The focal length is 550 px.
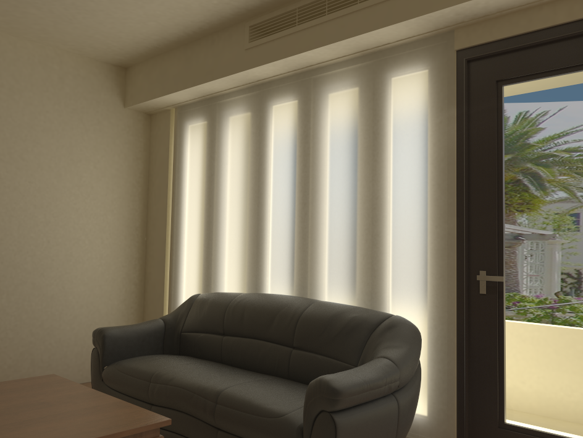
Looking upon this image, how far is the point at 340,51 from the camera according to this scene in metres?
3.74

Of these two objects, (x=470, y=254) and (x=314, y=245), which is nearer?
(x=470, y=254)

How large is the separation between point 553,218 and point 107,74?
4.14m

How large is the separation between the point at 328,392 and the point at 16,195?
3.38 meters

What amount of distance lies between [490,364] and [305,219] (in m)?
1.60

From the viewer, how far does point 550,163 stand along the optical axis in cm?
298

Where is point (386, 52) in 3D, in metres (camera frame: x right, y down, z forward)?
(0.63, -1.11, 3.64)

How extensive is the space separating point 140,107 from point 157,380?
2.88 m

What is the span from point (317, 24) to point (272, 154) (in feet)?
3.52

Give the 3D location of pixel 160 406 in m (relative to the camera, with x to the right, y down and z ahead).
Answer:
(-0.82, 1.17, 3.42)

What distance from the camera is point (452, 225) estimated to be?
326 cm

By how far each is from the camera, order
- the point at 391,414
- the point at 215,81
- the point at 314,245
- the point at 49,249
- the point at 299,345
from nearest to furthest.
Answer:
the point at 391,414, the point at 299,345, the point at 314,245, the point at 215,81, the point at 49,249

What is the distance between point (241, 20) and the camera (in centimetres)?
420

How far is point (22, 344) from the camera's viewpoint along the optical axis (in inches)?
181

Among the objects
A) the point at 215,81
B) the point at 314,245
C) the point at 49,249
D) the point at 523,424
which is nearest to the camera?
the point at 523,424

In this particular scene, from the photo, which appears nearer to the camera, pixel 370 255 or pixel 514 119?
pixel 514 119

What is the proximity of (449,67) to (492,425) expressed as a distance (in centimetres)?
209

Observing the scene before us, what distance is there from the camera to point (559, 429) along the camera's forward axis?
288cm

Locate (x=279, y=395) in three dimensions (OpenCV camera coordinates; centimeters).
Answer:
(-7, 95, 296)

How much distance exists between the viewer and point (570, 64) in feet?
9.53

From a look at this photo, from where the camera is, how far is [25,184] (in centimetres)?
464

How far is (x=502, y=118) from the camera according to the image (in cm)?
315

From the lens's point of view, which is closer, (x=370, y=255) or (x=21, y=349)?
(x=370, y=255)
